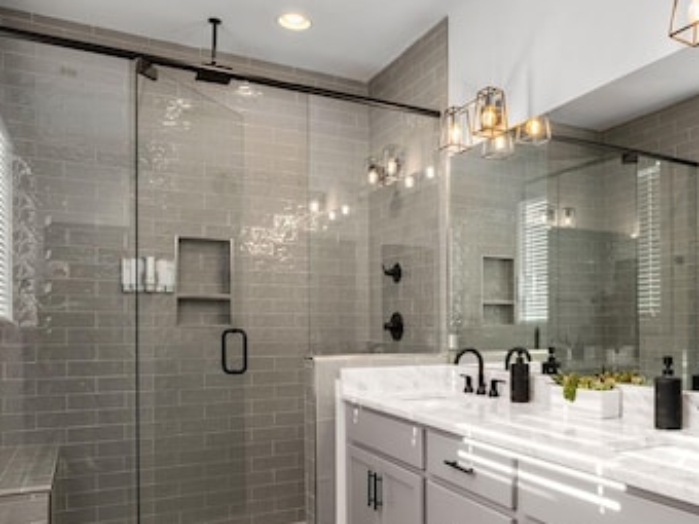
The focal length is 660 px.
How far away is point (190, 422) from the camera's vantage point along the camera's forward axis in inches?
125

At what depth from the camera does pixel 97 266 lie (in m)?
3.13

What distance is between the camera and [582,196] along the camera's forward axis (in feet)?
8.37

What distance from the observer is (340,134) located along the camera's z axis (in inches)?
152

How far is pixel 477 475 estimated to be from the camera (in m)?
1.96

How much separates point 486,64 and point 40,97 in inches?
79.3

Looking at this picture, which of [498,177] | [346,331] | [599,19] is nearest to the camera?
[599,19]

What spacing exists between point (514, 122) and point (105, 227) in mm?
1880

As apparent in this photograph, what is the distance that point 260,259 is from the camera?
11.3ft

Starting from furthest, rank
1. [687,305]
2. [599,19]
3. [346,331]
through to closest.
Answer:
[346,331] > [599,19] > [687,305]

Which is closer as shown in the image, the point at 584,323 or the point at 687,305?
the point at 687,305

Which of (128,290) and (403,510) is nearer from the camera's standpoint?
(403,510)

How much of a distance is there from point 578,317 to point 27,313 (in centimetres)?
241

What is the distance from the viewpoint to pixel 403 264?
3.62 meters

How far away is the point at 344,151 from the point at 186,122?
3.06 ft

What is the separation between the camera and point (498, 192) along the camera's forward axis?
3.07 m

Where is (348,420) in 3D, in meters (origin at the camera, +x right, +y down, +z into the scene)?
(0.00, 0.73, 3.02)

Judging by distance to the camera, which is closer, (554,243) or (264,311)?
(554,243)

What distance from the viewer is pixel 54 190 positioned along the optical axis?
3.18m

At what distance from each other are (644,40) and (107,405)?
2711mm

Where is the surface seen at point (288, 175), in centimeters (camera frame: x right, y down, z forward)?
(-30, -44, 358)

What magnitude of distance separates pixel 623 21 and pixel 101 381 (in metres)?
2.66

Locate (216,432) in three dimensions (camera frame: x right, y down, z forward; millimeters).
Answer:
(-619, 821, 3231)
